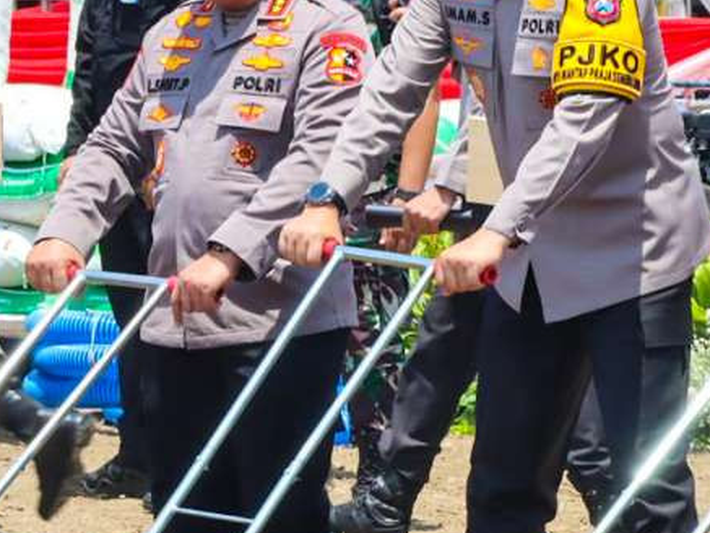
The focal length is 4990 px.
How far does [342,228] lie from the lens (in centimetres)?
1144

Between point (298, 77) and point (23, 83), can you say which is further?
point (23, 83)

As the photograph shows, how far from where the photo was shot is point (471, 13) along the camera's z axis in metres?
11.3

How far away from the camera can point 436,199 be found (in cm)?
1146

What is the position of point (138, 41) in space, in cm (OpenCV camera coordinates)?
(-70, -73, 1616)

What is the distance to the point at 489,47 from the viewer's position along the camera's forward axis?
1125 centimetres

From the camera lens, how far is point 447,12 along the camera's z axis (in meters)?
11.4

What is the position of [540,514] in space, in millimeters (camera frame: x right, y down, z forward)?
(422, 565, 11398)

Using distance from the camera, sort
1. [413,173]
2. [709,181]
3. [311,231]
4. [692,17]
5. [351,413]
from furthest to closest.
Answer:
1. [692,17]
2. [709,181]
3. [351,413]
4. [413,173]
5. [311,231]

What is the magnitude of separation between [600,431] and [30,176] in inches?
269

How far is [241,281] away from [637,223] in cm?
94

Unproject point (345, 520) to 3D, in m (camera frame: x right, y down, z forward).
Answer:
(-0.03, 0.82, 16.00)

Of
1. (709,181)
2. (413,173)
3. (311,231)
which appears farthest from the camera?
(709,181)

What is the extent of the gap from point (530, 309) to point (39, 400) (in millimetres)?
8685

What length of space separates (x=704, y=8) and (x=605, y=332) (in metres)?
16.3

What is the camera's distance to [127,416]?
17.6 m

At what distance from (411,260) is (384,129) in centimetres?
64

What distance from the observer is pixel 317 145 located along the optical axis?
11435 millimetres

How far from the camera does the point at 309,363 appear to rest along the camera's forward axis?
1163cm

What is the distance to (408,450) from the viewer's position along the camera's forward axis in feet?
50.1

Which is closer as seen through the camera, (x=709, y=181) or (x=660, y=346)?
(x=660, y=346)

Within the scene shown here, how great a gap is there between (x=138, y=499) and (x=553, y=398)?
6.55 metres
